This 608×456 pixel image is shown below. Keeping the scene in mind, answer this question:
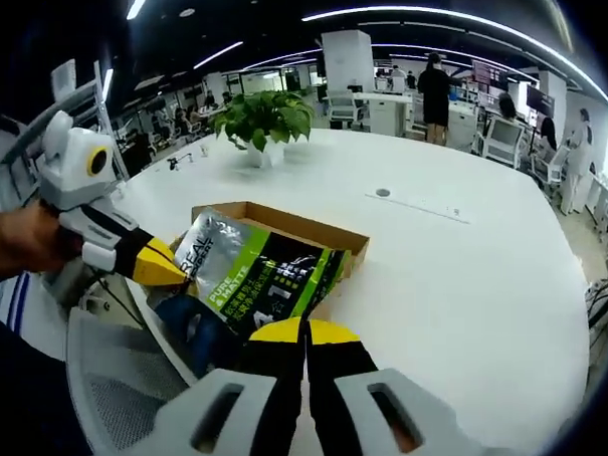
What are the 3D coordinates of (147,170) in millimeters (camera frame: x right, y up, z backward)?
(-1195, 438, -1246)

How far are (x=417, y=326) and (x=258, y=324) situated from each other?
0.821ft

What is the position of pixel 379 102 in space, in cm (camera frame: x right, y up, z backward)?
(110.9, 184.1, -258.3)

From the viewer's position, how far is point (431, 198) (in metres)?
0.500

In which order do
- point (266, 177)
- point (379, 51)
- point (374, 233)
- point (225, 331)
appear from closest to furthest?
point (225, 331) < point (374, 233) < point (266, 177) < point (379, 51)

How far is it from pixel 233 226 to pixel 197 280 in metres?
0.058

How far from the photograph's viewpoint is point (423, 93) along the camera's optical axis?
1961mm

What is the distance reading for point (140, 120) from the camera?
4.316m

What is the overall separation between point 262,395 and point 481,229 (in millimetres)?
553

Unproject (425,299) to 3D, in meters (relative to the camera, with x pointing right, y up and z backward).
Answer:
(0.196, -0.117, -0.288)

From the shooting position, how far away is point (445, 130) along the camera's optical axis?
2.096 m

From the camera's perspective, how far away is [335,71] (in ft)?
14.320

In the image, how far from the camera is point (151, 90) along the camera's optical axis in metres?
4.096

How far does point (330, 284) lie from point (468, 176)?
76.1cm

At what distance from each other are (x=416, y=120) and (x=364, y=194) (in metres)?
2.726

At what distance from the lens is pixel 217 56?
14.155ft

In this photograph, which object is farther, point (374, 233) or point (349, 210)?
point (349, 210)

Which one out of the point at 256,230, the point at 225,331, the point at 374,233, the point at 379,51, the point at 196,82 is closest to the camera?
the point at 225,331

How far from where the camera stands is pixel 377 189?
56.2 cm

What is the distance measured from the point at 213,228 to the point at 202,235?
1.3 centimetres

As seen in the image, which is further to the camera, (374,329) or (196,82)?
(196,82)

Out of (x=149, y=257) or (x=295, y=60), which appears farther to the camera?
(x=295, y=60)

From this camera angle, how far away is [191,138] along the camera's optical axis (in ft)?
16.832
